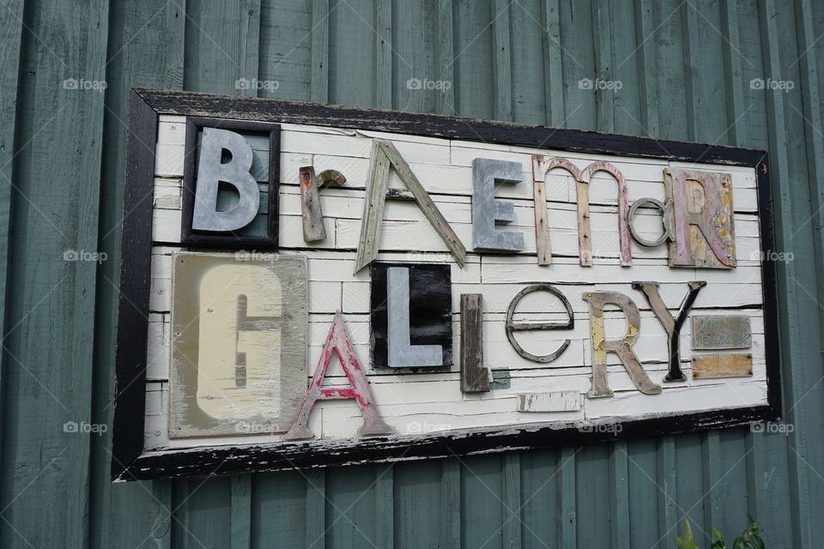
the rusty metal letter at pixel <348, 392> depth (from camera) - 5.0 ft
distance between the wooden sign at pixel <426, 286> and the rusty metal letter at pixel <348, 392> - 1.2 ft
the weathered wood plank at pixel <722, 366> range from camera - 6.2 ft
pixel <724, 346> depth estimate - 6.2 ft
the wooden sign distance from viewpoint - 5.2 ft
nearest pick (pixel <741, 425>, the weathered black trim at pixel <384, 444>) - The weathered black trim at pixel <384, 444>
